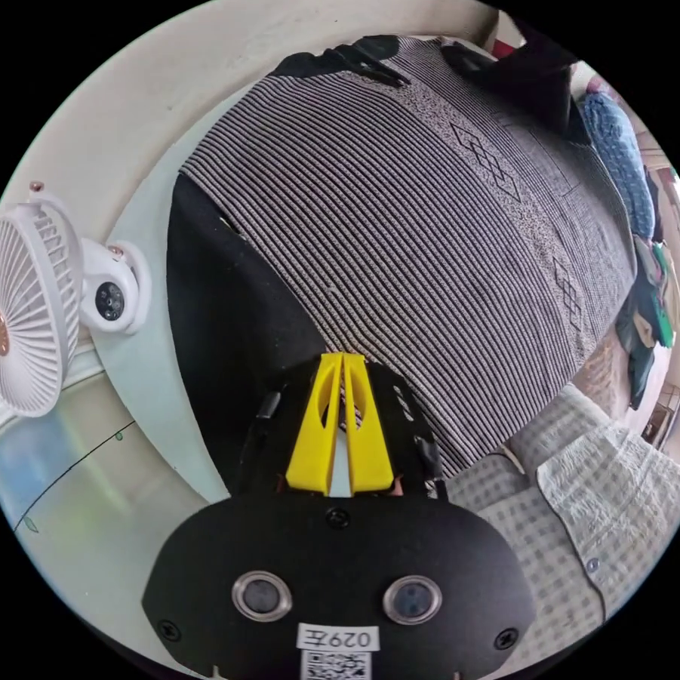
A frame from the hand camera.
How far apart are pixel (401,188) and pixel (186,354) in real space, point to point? 10in.
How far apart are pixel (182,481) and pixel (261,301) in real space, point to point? 15in.
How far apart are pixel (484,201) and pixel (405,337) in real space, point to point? 6in.
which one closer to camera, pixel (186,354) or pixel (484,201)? Pixel (484,201).
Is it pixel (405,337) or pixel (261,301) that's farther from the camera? Pixel (405,337).
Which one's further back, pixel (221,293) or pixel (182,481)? Pixel (182,481).
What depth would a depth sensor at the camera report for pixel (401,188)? 6in.
